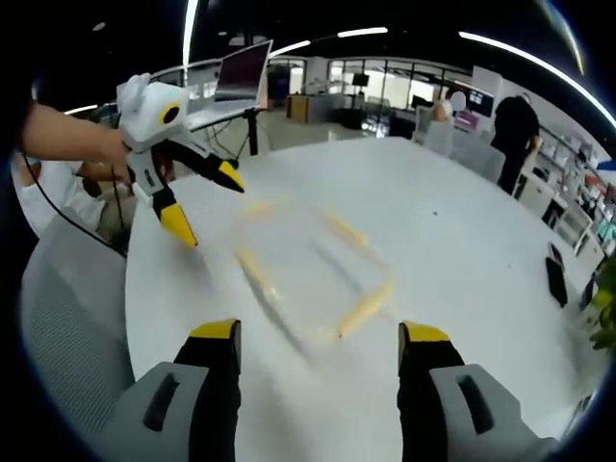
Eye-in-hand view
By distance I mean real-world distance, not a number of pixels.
direct distance the point at 221,102–the point at 377,196 = 69.9 centimeters
lens-to-point at 296,264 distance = 27.1 centimeters
farther from camera (the point at 377,196 vs the point at 170,329) = the point at 377,196
the point at 375,403 distance from viewpoint = 13.9 centimeters
